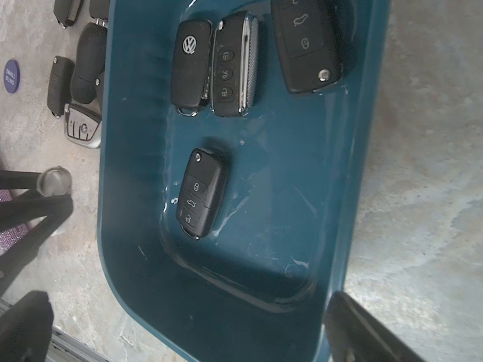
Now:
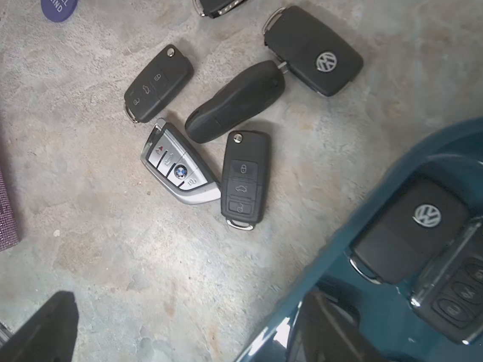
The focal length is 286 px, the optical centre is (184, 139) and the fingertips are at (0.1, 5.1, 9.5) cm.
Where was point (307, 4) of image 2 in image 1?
out of view
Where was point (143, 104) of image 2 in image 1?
[54, 101]
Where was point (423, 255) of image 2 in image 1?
[203, 71]
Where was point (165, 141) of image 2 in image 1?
[72, 115]
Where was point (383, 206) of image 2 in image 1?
[173, 58]
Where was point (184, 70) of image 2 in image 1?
[64, 64]
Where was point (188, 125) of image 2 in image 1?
[74, 94]
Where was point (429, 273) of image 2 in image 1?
[209, 80]
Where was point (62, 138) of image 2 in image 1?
[37, 161]
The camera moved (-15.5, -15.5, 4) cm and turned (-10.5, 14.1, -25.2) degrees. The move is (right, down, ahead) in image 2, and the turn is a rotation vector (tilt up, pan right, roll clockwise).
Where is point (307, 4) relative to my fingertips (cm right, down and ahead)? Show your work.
Same point in image 1: out of view, so can't triangulate
Depth ~ 21.5 cm
Right of the camera ~ 9.3 cm
Down from the camera ~ -9.5 cm
From the fingertips = (right, down, depth) - fingertips = (9.3, -9.5, 21.5) - (0.1, 5.1, 9.5) = (9.2, -14.6, 12.0) cm
Would the fingertips close on that exact spot? no
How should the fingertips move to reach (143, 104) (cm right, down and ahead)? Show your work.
Same point in image 1: (54, 101)
Lens distortion: small
With the camera's turn undone = (54, 101) rotated by (10.5, -14.1, 25.2) degrees = (-4, -46)
Parallax in y = -46 - 104 = -150 px
Pixels from centre = -46 - 139 = -185 px
Depth = (focal length * move down - pixels from centre * move ahead) / parallax = (286 * (-15.5) - (-185) * 4) / (-150) = (-4433 - (-740)) / (-150) = -3693 / (-150) = 24.6 cm
Right of the camera ~ -3.6 cm
Down from the camera ~ -2.8 cm
From the fingertips = (right, down, depth) - fingertips = (-3.6, -2.8, 24.6) - (0.1, 5.1, 9.5) = (-3.7, -7.9, 15.1) cm
Would the fingertips close on that exact spot? no
